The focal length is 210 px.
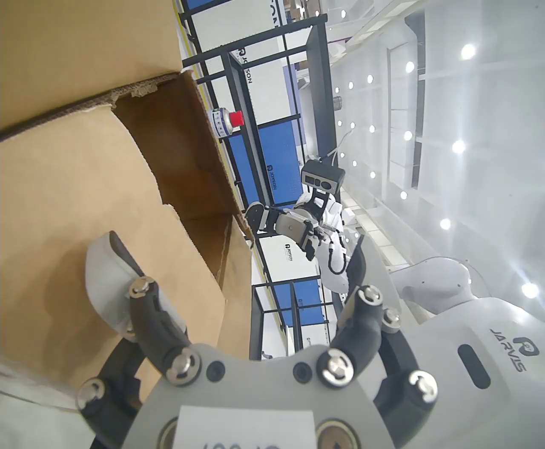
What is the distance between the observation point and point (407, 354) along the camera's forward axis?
0.071 metres

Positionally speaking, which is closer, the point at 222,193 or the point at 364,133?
the point at 222,193

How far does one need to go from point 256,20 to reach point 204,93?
1.000 metres

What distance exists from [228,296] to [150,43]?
0.921 ft

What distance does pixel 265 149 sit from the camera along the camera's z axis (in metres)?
2.804

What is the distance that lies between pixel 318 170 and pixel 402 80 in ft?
18.736

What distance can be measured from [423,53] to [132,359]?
18.755ft

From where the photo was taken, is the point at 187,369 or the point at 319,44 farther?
the point at 319,44

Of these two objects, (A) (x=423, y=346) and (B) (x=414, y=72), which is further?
(B) (x=414, y=72)

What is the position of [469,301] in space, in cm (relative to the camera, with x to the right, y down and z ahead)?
(41.1, 14.5, 37.1)

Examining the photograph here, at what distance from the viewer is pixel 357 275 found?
0.320 ft

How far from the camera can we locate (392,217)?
17.740ft

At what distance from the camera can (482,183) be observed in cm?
329.9

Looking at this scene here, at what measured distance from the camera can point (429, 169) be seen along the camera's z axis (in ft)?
13.825

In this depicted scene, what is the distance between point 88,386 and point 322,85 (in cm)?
93.1

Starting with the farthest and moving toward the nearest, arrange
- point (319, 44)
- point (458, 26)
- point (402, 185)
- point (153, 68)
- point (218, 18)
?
point (402, 185), point (458, 26), point (218, 18), point (319, 44), point (153, 68)

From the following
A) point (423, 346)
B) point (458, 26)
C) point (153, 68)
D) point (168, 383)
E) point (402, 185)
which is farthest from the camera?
point (402, 185)

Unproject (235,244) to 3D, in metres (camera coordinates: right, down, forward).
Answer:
(-0.044, 0.029, 0.356)

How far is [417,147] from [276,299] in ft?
14.666

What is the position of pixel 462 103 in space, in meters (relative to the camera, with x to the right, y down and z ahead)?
(3.459, -2.146, 3.181)

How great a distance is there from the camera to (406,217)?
16.830ft

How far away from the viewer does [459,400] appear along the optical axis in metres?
0.263

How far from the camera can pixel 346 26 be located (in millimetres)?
4196
